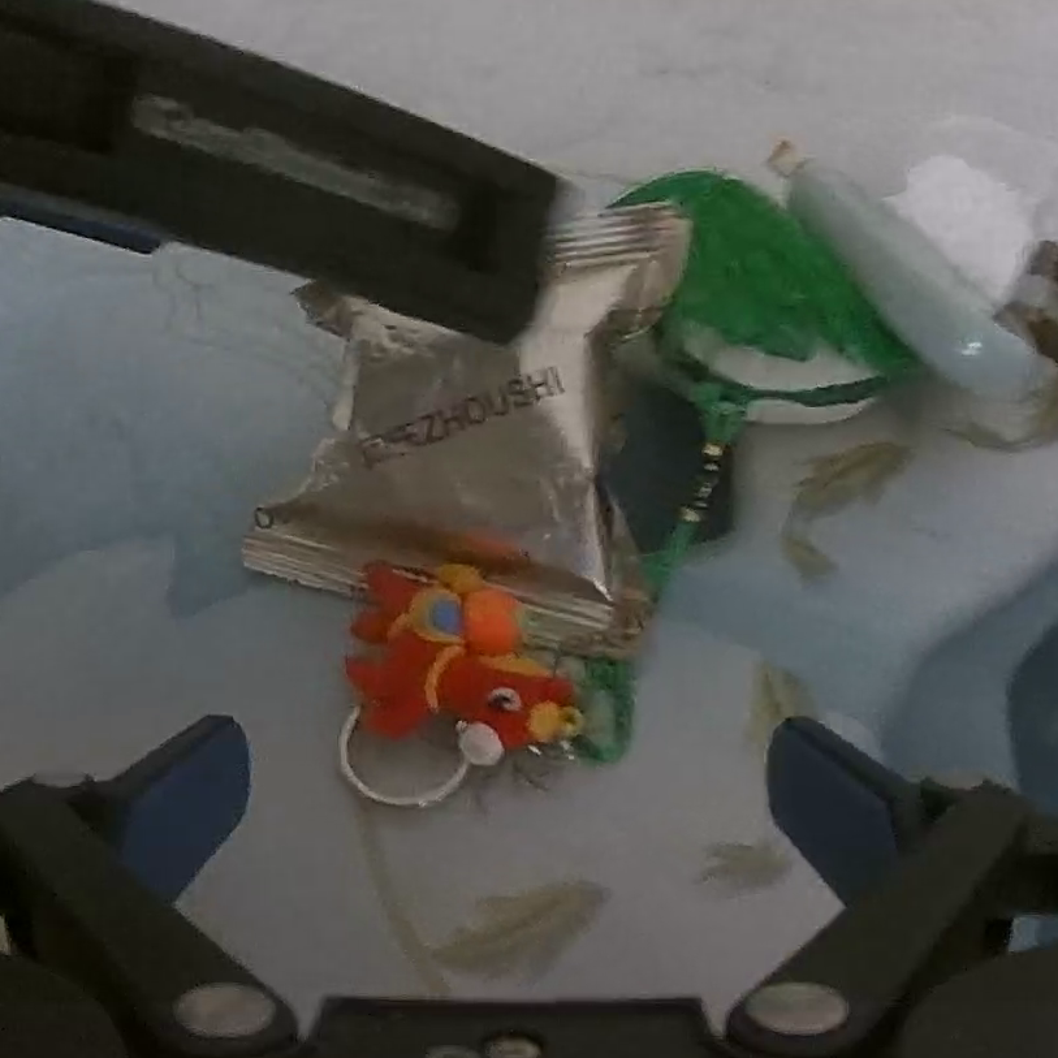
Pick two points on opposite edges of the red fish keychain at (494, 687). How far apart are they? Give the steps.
Physical size ≈ 4.7 cm
Opposite edges: (351, 683), (574, 690)
Apparent size = sqrt((574 - 351)^2 + (690 - 683)^2) = 223 px
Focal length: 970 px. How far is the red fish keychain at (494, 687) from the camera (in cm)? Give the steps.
Distance from the camera = focal length * physical size / apparent size = 970 * 4.7 / 223 = 20.4 cm
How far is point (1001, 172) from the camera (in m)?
0.30
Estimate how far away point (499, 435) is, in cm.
20.6
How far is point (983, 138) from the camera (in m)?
0.32
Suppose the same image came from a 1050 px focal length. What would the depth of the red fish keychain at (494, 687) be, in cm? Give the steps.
Distance from the camera = focal length * physical size / apparent size = 1050 * 4.7 / 223 = 22.1 cm
